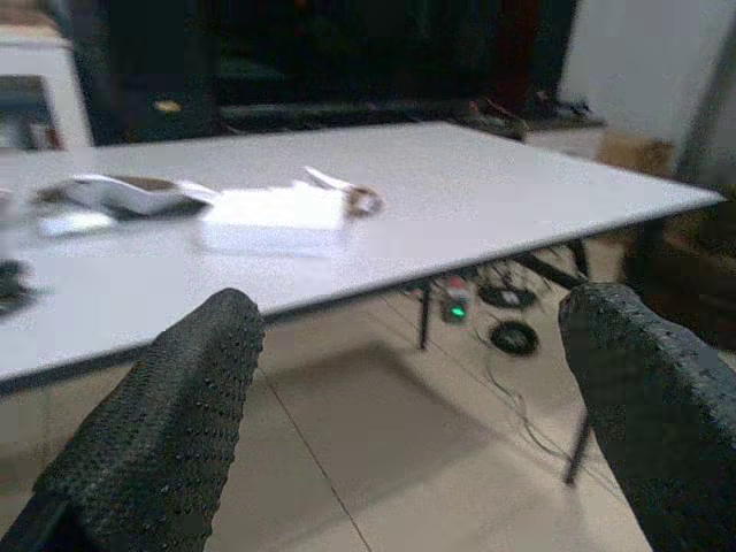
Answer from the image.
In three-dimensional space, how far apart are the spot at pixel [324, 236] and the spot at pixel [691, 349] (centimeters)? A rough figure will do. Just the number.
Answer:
43
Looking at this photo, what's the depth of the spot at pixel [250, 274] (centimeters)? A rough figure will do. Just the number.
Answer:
46
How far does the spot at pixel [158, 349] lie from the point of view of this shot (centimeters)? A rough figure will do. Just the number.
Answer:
8
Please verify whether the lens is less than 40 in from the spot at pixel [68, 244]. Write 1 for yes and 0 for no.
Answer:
1
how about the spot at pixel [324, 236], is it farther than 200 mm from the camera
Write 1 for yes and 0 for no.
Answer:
1
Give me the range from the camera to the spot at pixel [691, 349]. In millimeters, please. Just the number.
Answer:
70
